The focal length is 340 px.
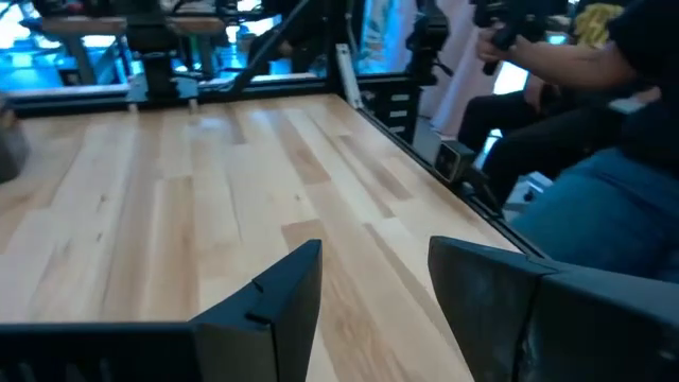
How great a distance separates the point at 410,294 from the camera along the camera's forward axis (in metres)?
0.30

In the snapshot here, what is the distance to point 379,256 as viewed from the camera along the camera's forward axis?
34.6 centimetres

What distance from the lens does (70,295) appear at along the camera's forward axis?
28.9 cm

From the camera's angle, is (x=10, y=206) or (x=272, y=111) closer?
(x=10, y=206)

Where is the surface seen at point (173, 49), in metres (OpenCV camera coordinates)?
(-0.317, -0.271, 0.638)

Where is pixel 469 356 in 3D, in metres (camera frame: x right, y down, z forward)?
(0.030, 0.038, 0.081)

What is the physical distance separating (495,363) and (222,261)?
30.4cm

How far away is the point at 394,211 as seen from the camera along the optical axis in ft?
1.36

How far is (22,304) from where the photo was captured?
28.1 cm

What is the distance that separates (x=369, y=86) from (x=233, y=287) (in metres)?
0.68

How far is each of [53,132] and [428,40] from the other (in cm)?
79.9

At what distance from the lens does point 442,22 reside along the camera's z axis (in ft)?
2.69

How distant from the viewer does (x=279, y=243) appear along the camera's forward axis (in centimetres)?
35.8

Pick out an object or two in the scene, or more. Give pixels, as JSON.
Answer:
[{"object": "seated person", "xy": [594, 170]}]

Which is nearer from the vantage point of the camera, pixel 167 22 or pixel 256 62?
pixel 167 22

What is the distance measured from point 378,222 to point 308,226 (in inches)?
3.15

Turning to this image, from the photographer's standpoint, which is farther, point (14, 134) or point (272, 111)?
point (272, 111)

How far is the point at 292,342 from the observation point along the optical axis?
7.3 cm
